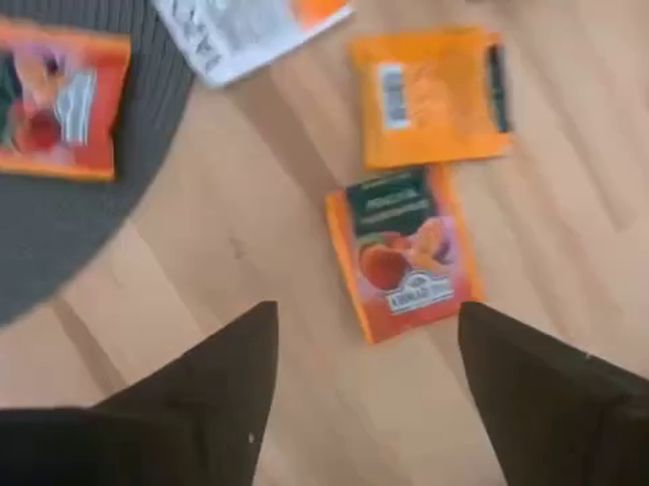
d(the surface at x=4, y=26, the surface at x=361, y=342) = 21.6 cm.
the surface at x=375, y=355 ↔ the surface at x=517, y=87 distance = 15.0 cm.
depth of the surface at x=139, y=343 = 20.6 cm.
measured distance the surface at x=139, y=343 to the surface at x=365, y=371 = 10.8 cm.
